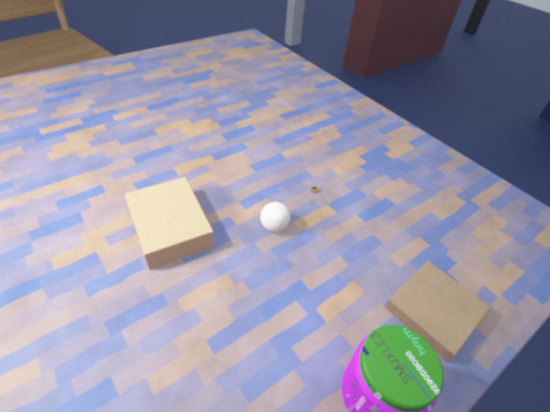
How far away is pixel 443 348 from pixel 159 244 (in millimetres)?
396

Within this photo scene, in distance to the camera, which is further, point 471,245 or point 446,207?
point 446,207

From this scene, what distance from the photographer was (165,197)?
22.35 inches

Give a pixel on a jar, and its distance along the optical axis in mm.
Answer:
[392, 380], 342 mm

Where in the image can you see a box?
(437,310)

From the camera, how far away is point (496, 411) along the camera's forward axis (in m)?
1.022

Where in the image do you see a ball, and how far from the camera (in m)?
[275,216], 0.550 m

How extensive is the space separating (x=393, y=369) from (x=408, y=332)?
4.5cm

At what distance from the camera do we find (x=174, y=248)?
51.2 centimetres

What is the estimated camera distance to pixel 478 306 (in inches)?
19.13

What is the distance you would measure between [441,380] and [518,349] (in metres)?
0.206

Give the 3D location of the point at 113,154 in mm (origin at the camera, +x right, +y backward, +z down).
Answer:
(-313, -692, -100)

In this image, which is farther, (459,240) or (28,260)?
(459,240)

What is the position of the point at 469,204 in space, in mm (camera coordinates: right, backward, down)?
(357, -657, -2)

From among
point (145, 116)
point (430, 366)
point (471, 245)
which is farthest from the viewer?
point (145, 116)

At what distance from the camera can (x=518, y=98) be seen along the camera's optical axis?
2343 millimetres

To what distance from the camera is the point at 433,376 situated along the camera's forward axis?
0.347m

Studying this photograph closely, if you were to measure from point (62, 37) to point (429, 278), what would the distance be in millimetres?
1679

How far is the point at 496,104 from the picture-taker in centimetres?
226.4

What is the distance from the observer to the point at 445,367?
450mm
